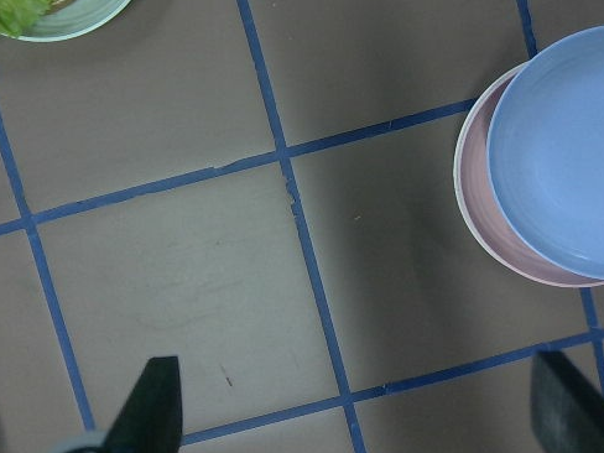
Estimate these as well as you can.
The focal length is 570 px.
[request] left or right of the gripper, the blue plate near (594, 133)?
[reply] Right for the blue plate near (594, 133).
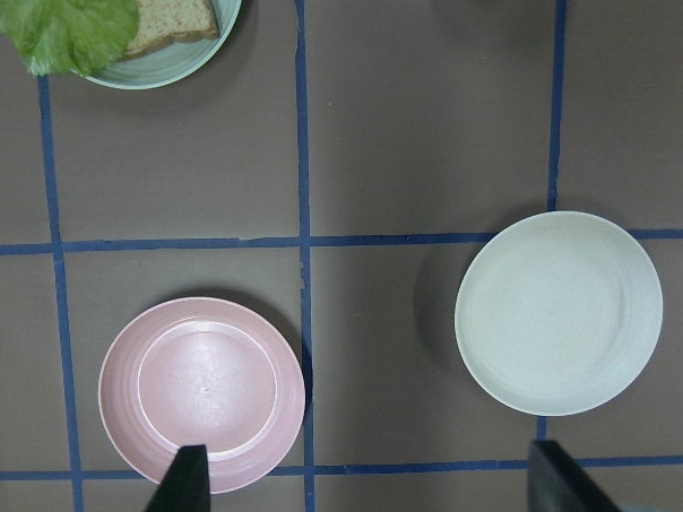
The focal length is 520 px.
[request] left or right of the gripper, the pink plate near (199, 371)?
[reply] Left for the pink plate near (199, 371).
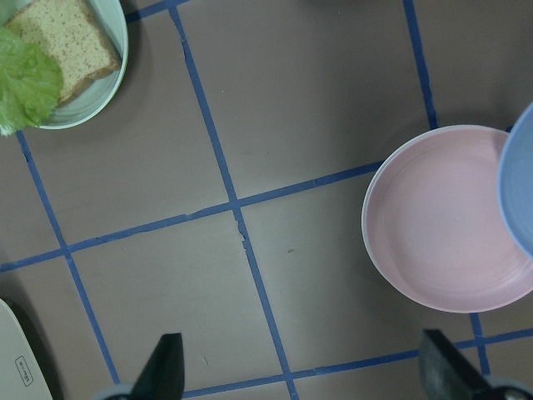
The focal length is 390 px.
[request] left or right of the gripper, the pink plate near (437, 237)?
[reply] Right for the pink plate near (437, 237).
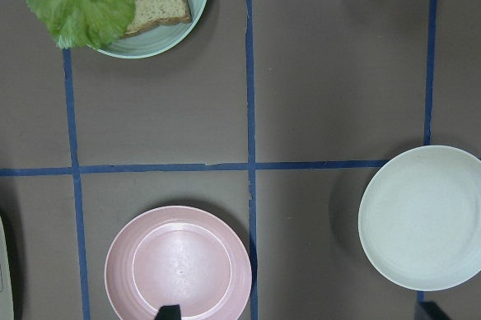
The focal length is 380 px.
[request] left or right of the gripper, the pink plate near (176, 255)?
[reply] Left for the pink plate near (176, 255).
